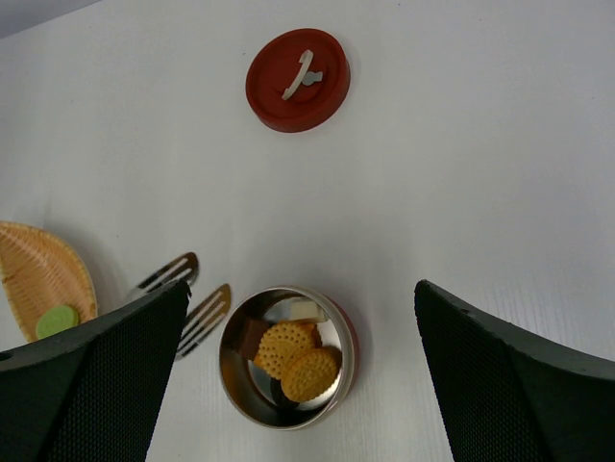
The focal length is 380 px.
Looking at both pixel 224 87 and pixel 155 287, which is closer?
pixel 155 287

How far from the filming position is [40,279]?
463 millimetres

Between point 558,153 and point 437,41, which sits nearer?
point 558,153

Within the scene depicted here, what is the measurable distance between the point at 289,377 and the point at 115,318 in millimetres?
215

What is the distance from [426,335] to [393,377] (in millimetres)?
201

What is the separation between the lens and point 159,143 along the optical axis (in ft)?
1.516

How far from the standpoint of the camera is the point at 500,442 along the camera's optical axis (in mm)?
86

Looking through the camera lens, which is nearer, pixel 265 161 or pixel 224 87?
pixel 265 161

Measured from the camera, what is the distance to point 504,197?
320mm

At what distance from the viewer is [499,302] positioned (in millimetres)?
303

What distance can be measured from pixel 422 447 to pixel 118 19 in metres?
0.656

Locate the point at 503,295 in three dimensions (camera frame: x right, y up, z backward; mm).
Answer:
(159, -50, -303)

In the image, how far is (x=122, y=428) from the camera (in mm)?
98

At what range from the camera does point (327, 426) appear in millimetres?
325

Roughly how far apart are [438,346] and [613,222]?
260 millimetres

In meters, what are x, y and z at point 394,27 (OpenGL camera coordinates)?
(0.091, 0.217, -0.392)

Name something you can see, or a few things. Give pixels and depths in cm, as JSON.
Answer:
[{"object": "red lid", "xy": [296, 79], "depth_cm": 37.3}, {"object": "lunch box", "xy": [340, 339], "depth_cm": 29.8}]

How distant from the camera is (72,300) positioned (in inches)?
17.41
